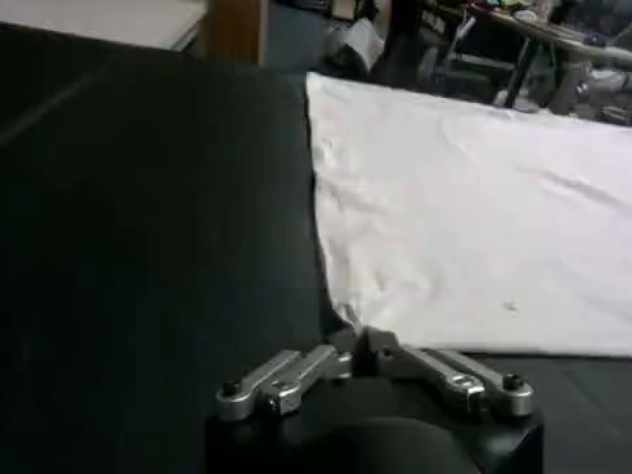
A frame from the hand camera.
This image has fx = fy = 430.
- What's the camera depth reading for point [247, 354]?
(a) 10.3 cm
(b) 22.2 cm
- b
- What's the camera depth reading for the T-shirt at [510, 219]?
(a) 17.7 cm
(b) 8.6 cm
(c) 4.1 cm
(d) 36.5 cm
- d
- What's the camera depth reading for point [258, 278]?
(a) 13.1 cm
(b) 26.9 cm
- b
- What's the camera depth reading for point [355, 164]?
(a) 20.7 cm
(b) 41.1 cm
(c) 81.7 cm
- b
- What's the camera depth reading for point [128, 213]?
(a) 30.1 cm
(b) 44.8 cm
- a
